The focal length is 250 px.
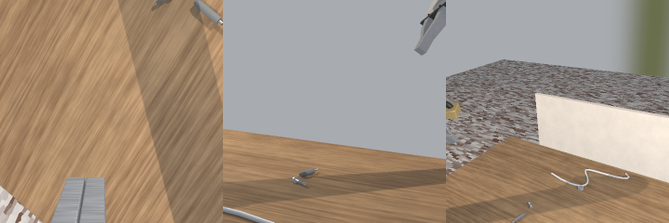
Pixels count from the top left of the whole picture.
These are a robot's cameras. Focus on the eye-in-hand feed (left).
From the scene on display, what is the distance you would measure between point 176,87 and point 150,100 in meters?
0.036

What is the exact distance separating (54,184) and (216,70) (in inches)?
10.40

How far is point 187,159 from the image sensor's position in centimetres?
29.8

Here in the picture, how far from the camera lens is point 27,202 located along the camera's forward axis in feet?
1.223

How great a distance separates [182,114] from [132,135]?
0.069m

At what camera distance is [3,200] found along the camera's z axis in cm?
152.8

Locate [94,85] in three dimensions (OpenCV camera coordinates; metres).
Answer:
(-0.022, -0.035, 0.341)

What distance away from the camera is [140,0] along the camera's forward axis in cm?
32.3

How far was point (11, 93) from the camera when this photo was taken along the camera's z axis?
1.270 feet

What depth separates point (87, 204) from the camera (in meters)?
0.086

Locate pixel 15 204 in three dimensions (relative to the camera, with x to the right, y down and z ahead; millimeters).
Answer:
(-562, 543, 1499)

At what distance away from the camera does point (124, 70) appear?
1.076 feet

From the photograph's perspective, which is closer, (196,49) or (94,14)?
(196,49)

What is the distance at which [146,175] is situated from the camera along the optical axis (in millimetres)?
314

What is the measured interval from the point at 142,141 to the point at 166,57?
11.1 cm
